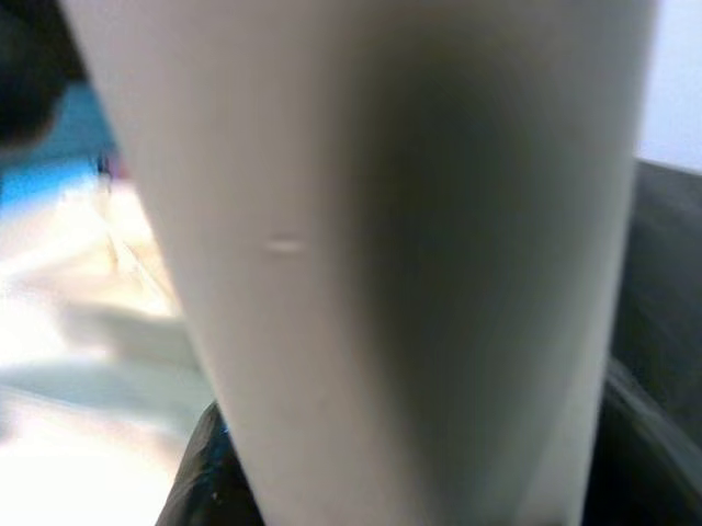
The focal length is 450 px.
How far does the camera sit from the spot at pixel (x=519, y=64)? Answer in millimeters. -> 35 millimetres.
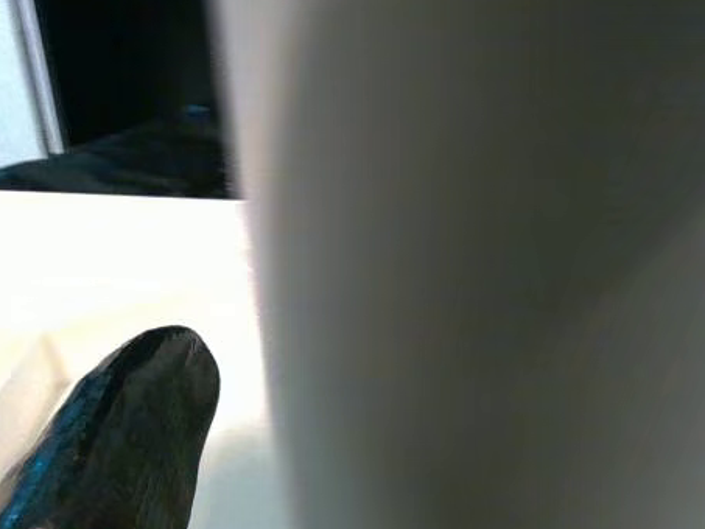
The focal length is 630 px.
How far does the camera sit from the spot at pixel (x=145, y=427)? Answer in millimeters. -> 67 millimetres.
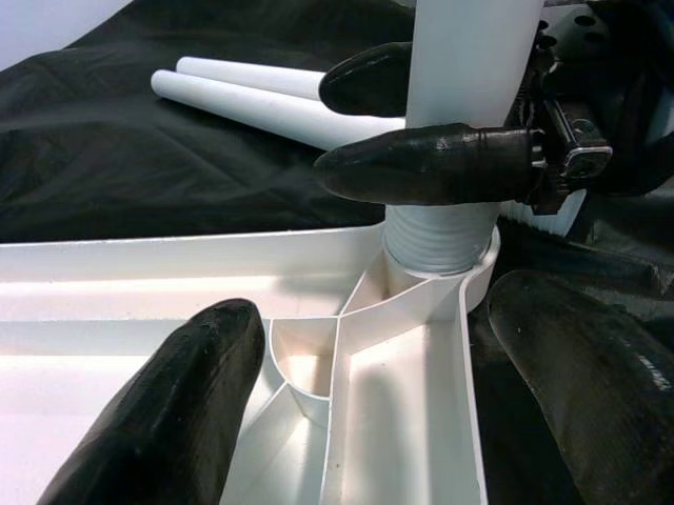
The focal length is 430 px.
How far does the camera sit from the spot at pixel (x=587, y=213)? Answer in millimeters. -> 225 millimetres.
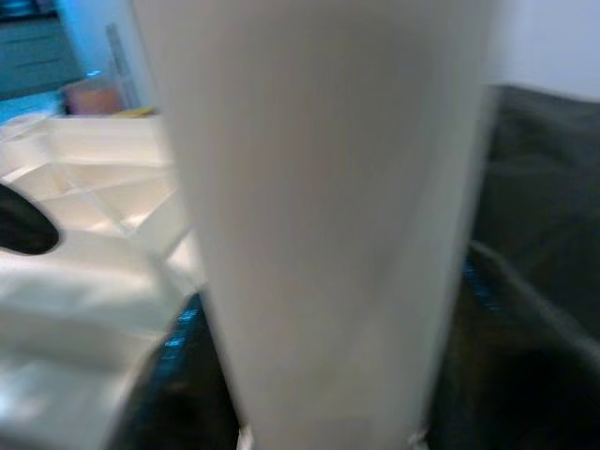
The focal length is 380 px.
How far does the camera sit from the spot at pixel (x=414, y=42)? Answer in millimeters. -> 44 millimetres.
